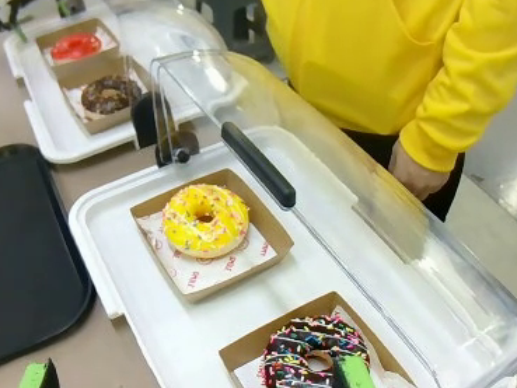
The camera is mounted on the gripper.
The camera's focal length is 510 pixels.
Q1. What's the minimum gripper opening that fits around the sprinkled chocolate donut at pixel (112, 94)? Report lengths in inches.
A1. roughly 3.3 in

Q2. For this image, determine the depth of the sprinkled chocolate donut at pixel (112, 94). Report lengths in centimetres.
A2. roughly 73.9 cm

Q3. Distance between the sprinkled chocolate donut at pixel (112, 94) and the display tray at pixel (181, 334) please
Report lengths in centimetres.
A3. roughly 40.9 cm

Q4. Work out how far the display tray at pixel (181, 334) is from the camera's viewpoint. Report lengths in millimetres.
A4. roughly 485 mm

